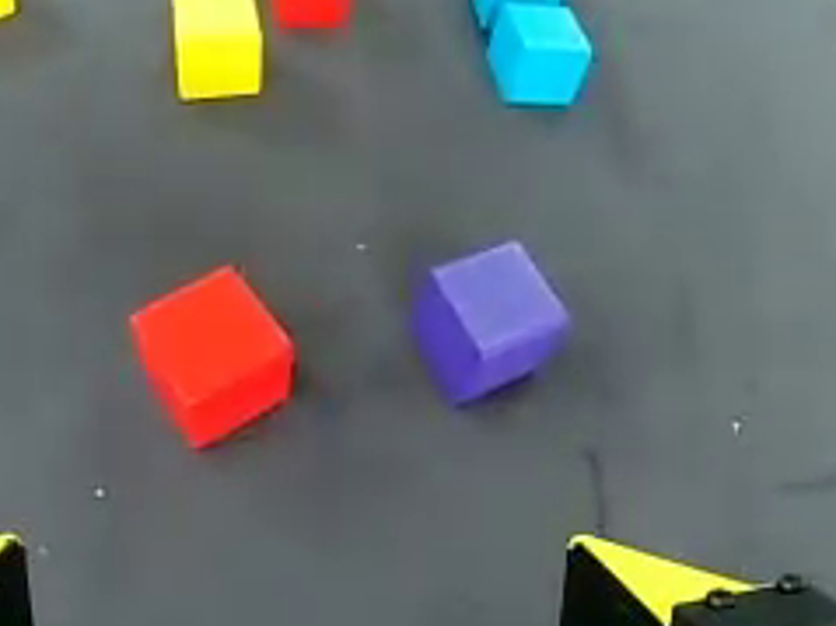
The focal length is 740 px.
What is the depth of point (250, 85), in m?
0.265
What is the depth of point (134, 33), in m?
0.288
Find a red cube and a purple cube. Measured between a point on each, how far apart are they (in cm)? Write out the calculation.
Red cube: at (211, 347), depth ~ 17.7 cm
Purple cube: at (491, 316), depth ~ 18.7 cm
Offset in the image plane ~ 7.0 cm
Depth offset = 18.7 - 17.7 = 1.0 cm
Straight-line distance = sqrt(offset in the image plane**2 + depth offset**2) = sqrt(7.0**2 + 1.0**2) = 7.1 cm
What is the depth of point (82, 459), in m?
0.189
